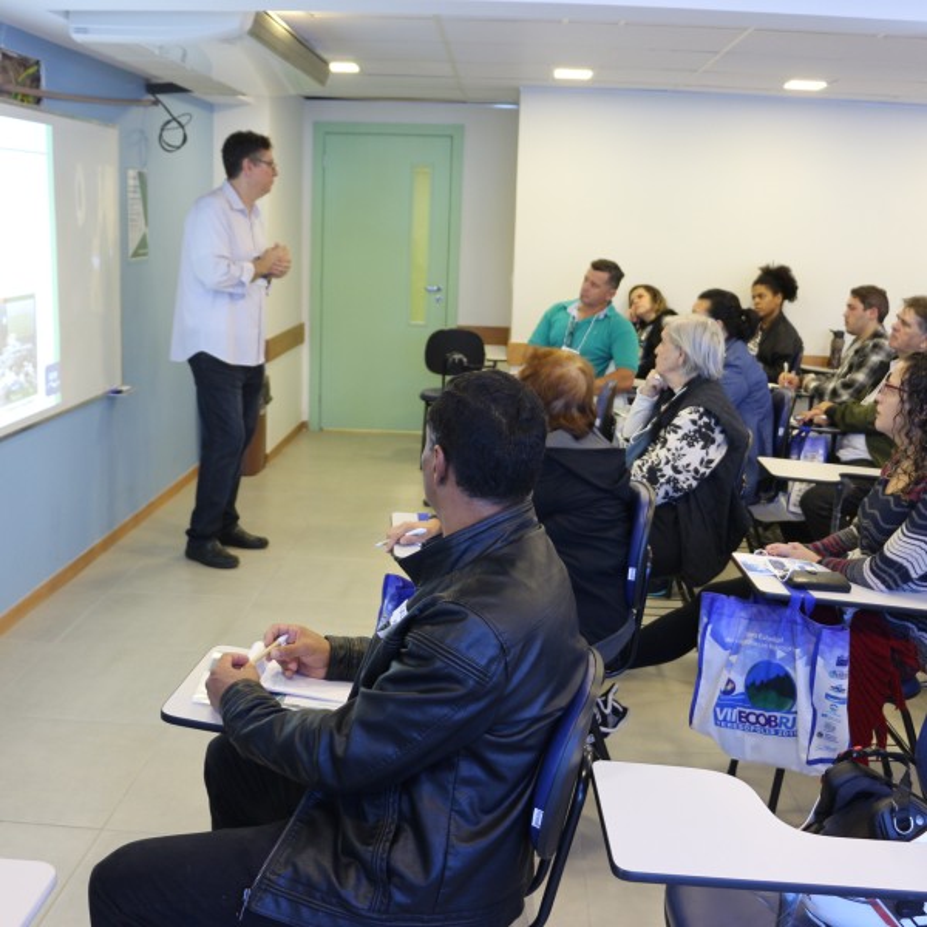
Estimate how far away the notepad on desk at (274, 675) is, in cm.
188.9
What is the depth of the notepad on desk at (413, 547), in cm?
306.1
